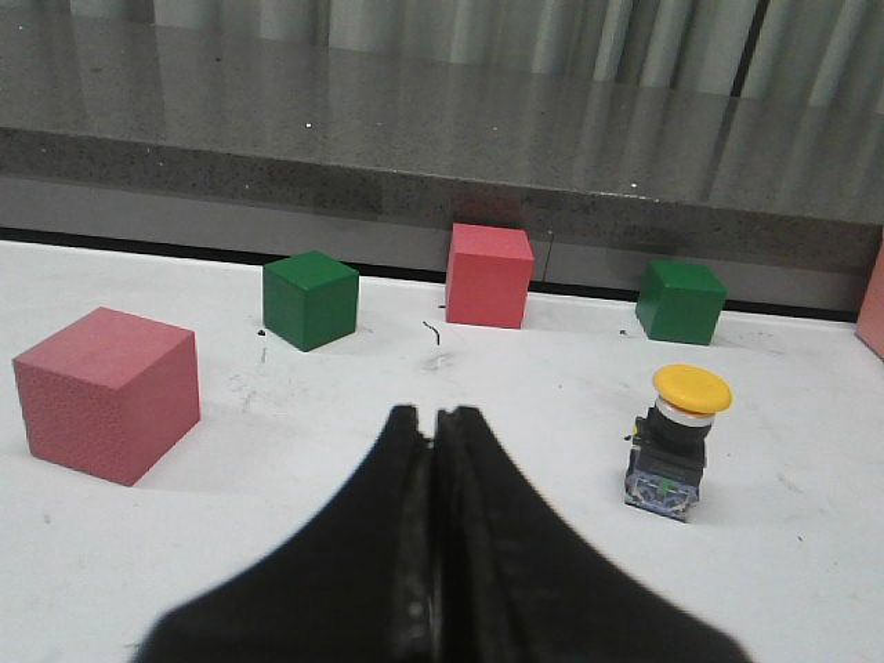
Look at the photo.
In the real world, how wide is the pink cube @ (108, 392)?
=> 9.4 centimetres
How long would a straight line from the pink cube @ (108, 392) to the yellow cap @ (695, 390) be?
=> 28.1 centimetres
